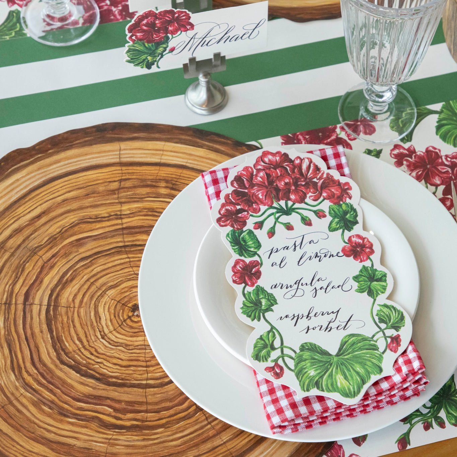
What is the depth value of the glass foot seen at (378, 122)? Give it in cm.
78.1 cm
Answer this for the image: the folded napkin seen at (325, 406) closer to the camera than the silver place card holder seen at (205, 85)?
Yes
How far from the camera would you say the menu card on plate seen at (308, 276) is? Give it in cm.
64.7 cm
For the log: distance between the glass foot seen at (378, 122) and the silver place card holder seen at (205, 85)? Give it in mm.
176 mm
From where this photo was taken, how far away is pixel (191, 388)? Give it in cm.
62.6 cm
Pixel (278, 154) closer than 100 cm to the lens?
Yes
